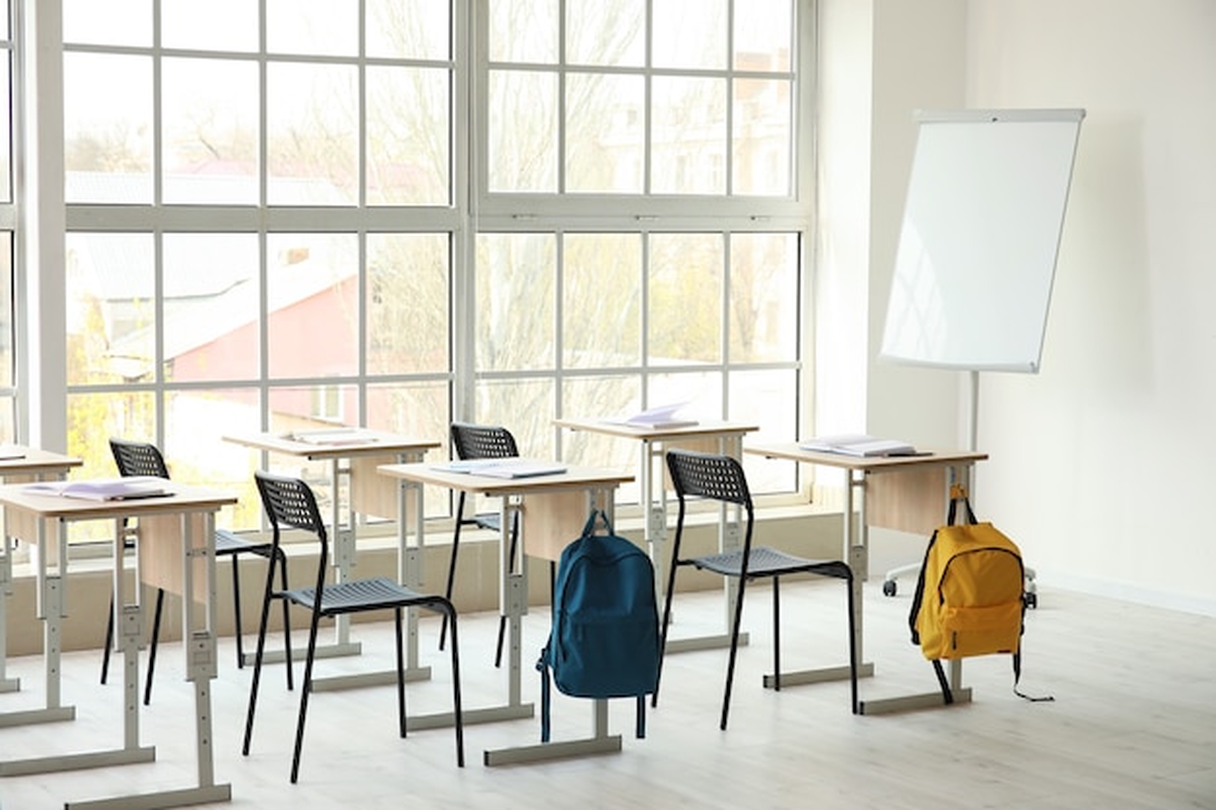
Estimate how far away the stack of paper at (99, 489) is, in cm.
478.9
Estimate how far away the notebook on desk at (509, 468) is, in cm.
545.7
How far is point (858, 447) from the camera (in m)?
6.039
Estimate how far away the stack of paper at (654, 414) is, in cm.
680.5
